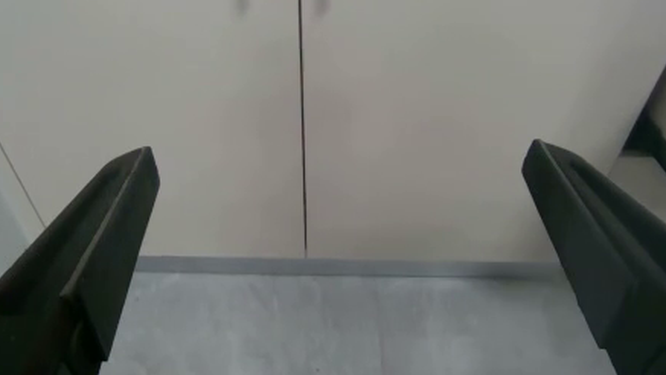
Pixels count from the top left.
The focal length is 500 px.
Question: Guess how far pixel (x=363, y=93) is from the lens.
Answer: about 530 millimeters

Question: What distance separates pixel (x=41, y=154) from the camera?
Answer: about 564 millimeters

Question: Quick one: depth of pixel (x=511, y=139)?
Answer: about 584 millimeters

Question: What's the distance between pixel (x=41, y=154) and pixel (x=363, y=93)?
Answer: about 386 millimeters

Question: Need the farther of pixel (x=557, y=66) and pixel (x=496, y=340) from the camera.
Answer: pixel (x=496, y=340)

